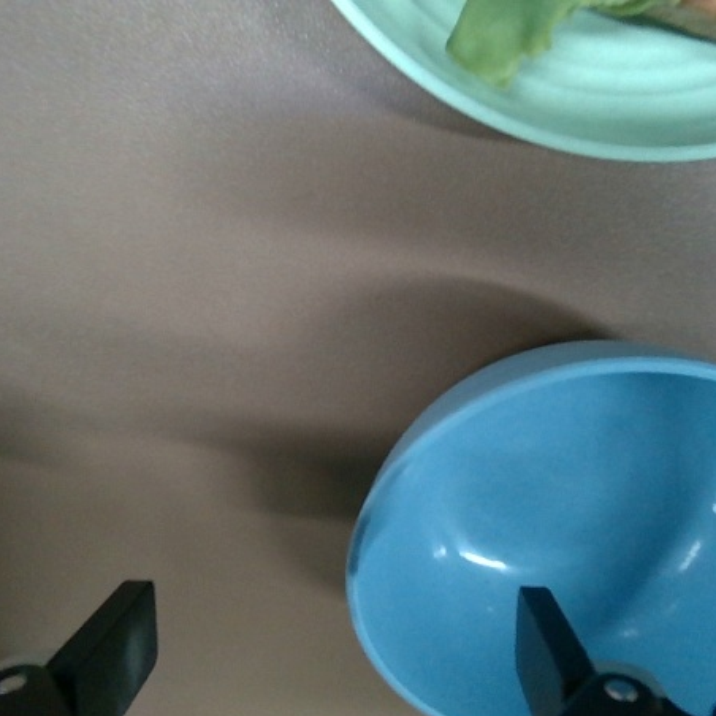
The round matte medium-blue bowl located at (689, 510) doesn't move. Which direction in the frame, up or down, does the plate located at (626, 91) have to travel to reach it?
Down
As the picture shows it, must the round matte medium-blue bowl located at (689, 510) be moved right or left so that it lines up with the unmoving gripper?
Left
Which way must the plate located at (626, 91) move, left or right in the image, to line up with the gripper?
Left
Moving forward 3 cm, would the gripper's fingertips stop short of the round matte medium-blue bowl located at (689, 510)? Return a boolean.
True
